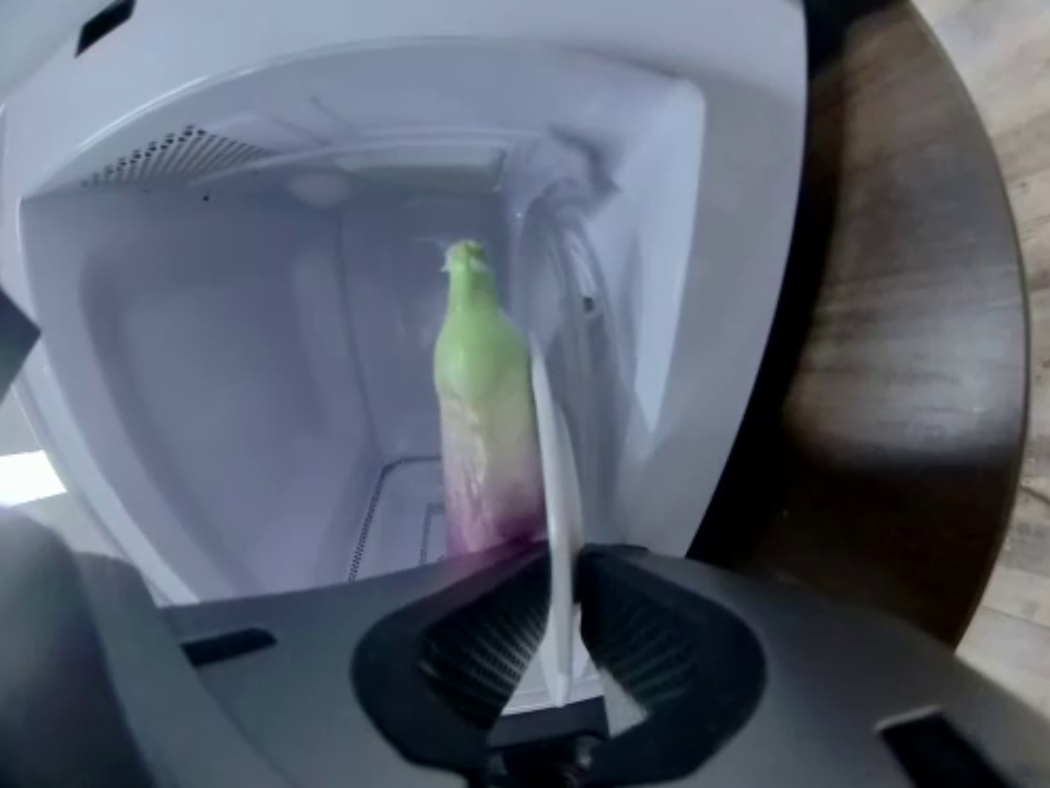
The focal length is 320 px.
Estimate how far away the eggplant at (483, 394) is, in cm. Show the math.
Physical size: about 3.1 cm
Opposite edges: (437, 399), (532, 390)
Size in pixels = sqrt((532 - 437)^2 + (399 - 390)^2) = 95 px
Distance = focal length * physical size / size in pixels = 320 * 3.1 / 95 = 10.4 cm
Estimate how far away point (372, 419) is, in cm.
31.9
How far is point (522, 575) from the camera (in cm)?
8.1
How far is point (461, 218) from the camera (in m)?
0.270
